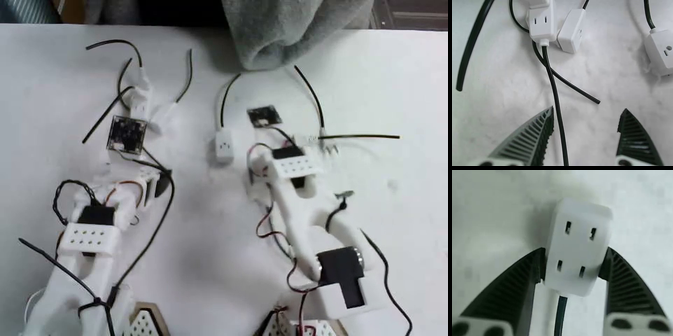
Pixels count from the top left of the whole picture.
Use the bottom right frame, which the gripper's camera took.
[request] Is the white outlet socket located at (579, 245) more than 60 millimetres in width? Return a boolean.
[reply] False
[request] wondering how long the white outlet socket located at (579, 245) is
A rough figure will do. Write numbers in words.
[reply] Fifty-six millimetres.
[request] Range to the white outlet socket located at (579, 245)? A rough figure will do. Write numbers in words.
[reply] One hundred nineteen millimetres.
